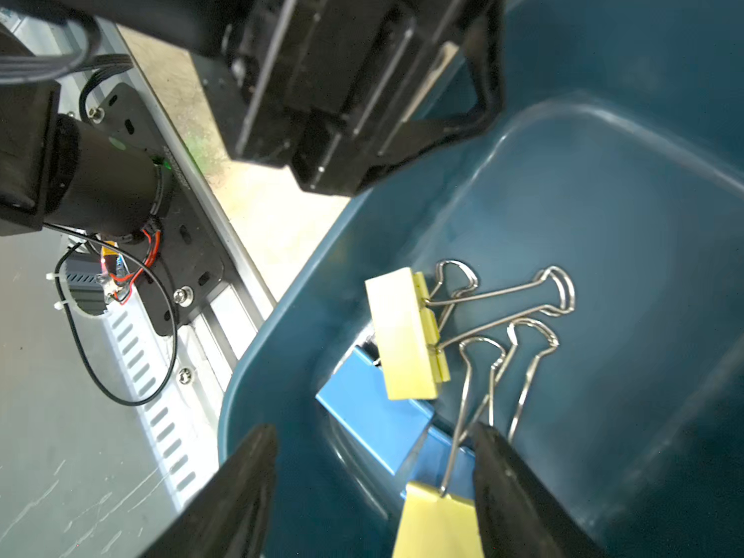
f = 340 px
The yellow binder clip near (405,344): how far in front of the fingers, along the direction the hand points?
Roughly 0.052 metres

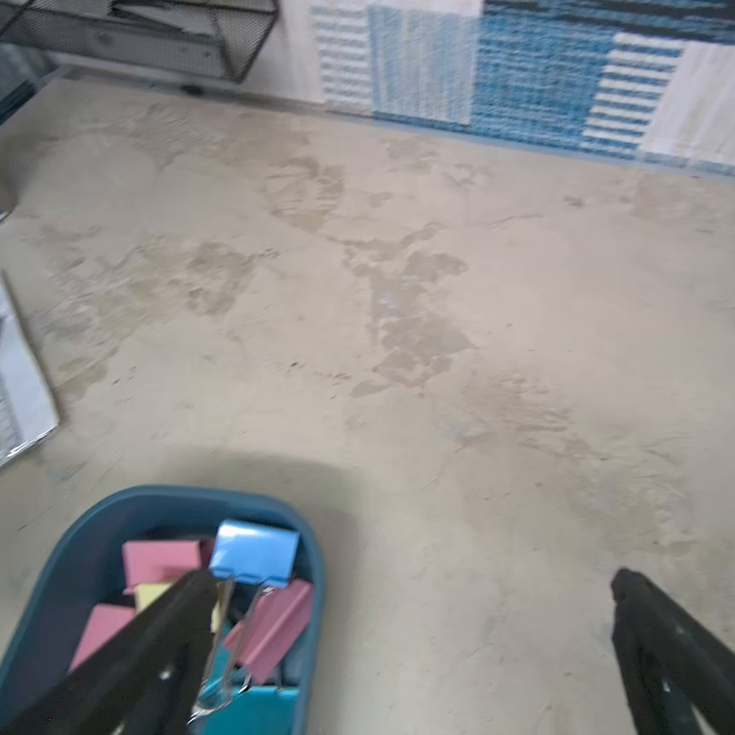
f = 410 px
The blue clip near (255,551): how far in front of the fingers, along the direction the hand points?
Roughly 0.129 metres

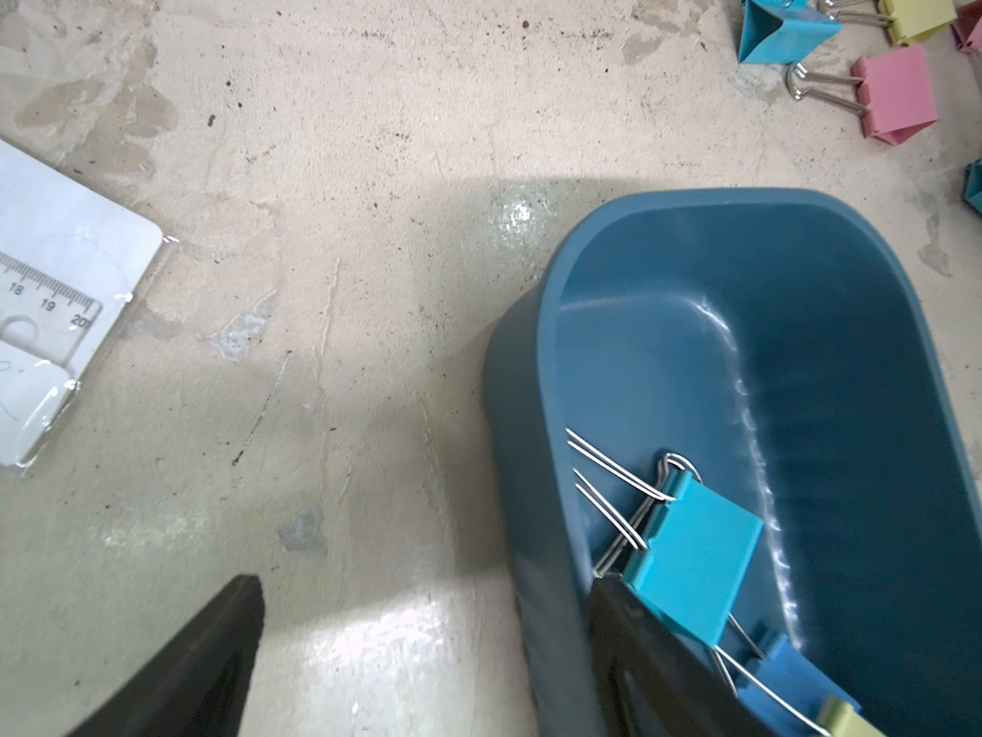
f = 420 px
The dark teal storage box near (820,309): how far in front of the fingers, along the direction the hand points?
Roughly 0.098 metres

